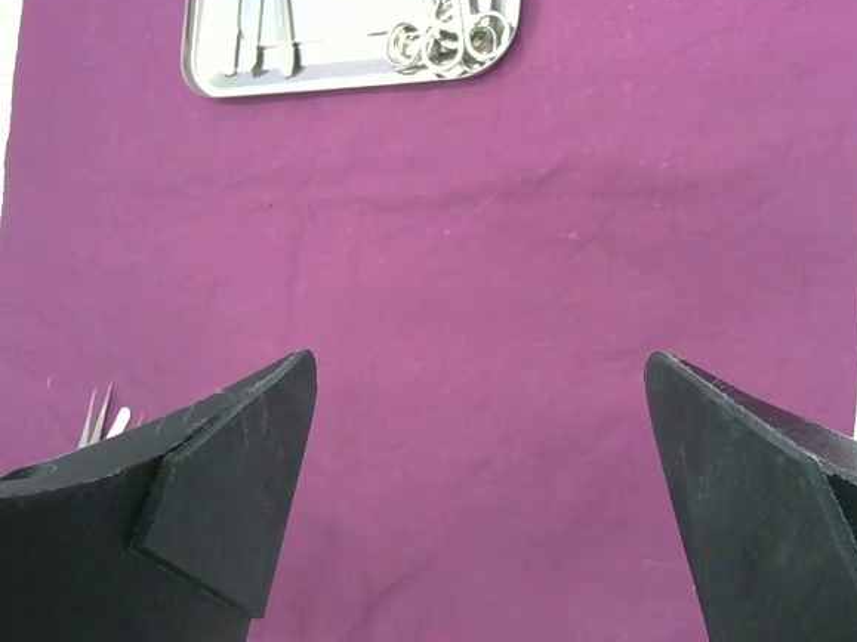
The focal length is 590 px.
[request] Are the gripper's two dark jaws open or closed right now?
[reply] They are open.
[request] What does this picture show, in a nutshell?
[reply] It shows a gripper's view of a purple-pink cloth with a metal tray of slender instruments at the top edge.
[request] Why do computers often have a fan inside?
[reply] The fan moves air over hot parts such as the processor to keep them from overheating.
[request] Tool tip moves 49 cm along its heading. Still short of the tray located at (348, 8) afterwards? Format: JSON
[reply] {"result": false}
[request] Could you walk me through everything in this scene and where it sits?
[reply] A purple-pink cloth covers most of the view, with a shiny metal tray at the top holding slim metal tools and some instruments with ring-shaped handles. A few more thin, pointed metal items lie at the lower left, partly hidden by a gripper jaw. Two dark gripper jaws reach in from the bottom left and bottom right corners.
